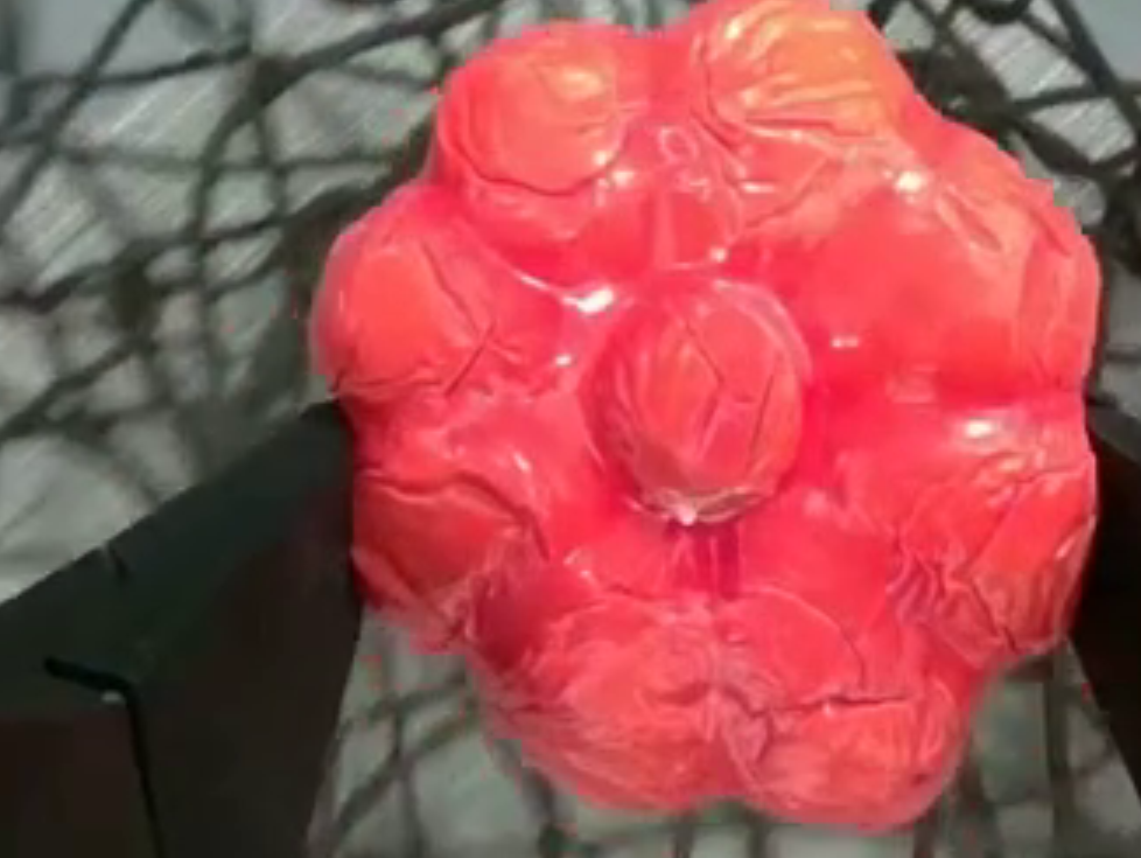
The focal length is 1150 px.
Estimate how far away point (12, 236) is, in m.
0.196
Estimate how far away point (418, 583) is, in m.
0.092
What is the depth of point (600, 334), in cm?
9.0
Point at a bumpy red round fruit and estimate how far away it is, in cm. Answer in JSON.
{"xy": [708, 313], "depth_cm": 8.6}
